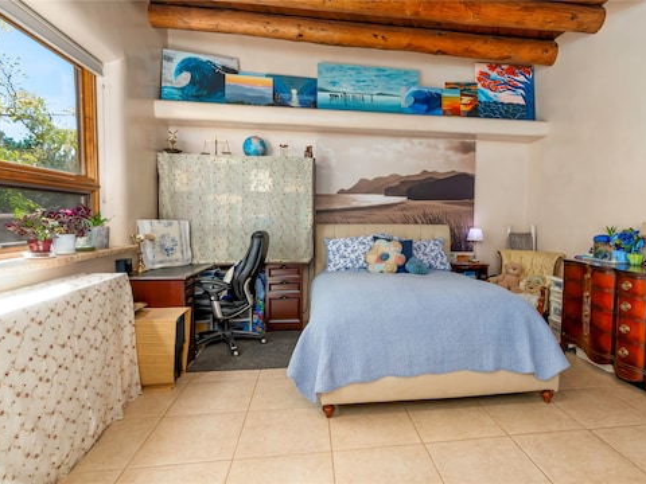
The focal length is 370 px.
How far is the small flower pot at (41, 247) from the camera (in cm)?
228.1
